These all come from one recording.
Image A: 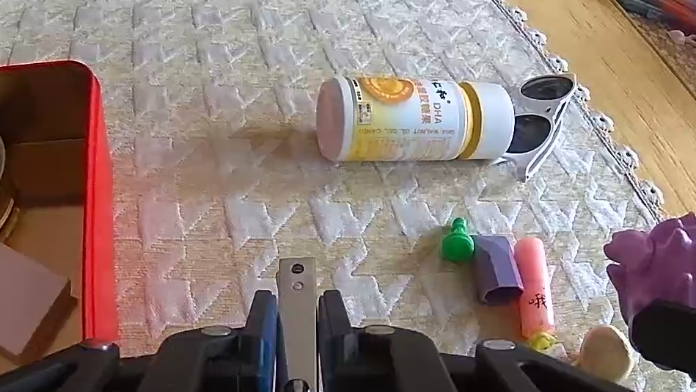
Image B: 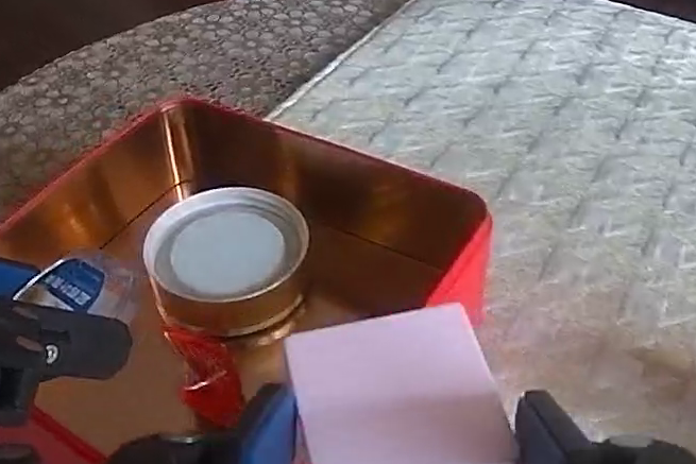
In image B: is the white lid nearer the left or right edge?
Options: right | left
left
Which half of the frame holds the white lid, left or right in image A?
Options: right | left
right
